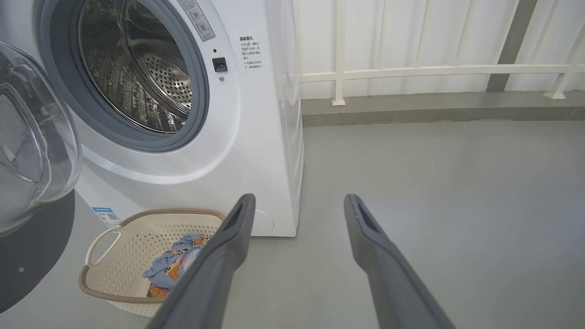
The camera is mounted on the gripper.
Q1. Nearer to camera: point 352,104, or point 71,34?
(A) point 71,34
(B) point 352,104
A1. A

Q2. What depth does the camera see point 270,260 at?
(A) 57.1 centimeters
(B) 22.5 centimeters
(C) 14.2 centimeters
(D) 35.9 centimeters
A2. A

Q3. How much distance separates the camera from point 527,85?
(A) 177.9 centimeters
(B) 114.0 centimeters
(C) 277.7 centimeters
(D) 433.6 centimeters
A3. B

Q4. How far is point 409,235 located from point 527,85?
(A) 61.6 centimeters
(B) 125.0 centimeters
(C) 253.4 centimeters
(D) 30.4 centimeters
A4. B

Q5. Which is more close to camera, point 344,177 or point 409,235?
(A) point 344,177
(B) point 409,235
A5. B

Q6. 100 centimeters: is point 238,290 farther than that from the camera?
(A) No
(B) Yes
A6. A

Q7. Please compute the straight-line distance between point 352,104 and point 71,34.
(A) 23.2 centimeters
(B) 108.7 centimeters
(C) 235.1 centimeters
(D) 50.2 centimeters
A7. B

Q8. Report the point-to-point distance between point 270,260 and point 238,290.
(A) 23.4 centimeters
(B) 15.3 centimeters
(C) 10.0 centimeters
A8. C

